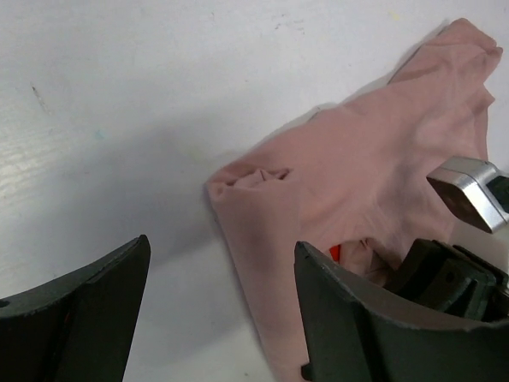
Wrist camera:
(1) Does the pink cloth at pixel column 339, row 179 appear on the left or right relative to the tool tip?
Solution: right
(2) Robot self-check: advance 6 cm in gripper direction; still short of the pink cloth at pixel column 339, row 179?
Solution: yes
